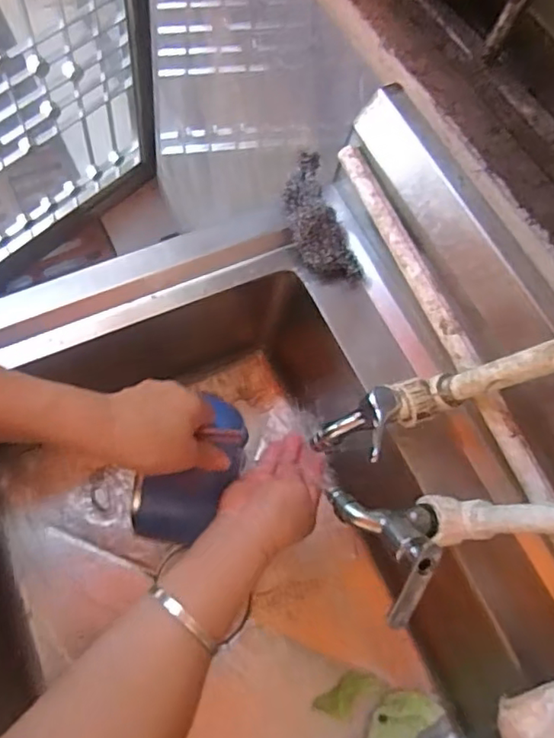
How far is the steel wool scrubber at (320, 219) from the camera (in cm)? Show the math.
Edges: (304, 151), (353, 282)
True size: about 14.5 cm
Size in pixels = sqrt((353 - 304)^2 + (282 - 151)^2) = 140 px
Focal length: about 580 px
Depth = focal length * true size / size in pixels = 580 * 14.5 / 140 = 60.1 cm
